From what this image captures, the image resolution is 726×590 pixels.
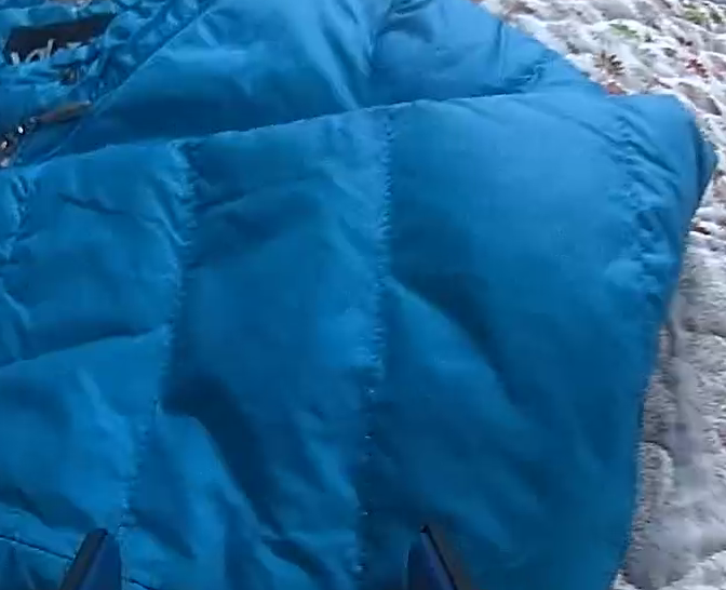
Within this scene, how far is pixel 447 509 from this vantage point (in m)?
0.140

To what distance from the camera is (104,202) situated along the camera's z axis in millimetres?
201

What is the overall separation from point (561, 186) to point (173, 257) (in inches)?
4.29

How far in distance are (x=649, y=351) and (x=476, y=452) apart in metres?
0.047

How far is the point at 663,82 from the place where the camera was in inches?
9.17

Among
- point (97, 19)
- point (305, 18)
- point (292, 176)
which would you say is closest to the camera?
point (292, 176)

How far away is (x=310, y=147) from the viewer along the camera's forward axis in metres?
0.192

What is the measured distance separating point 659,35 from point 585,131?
0.133 metres

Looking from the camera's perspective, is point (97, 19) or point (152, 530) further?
point (97, 19)

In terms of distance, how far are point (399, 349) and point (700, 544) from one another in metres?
0.101

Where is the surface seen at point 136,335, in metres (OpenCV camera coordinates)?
(-0.063, 0.011, 0.177)

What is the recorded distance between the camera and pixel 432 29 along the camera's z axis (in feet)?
0.722

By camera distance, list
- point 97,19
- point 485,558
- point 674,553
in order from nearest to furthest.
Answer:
point 485,558
point 674,553
point 97,19

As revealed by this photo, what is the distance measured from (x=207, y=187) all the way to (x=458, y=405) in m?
0.102

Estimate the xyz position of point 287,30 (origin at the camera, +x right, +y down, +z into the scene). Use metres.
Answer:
(-0.025, -0.099, 0.233)

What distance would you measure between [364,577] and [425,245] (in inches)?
3.18

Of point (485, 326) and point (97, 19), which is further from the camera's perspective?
point (97, 19)

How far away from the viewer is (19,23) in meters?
0.282

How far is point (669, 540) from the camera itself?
0.524 feet

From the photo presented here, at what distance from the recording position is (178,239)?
190 mm

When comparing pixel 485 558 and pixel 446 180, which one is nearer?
pixel 485 558

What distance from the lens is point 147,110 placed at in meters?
0.233

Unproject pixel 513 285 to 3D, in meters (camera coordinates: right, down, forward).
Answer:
(0.035, -0.003, 0.152)
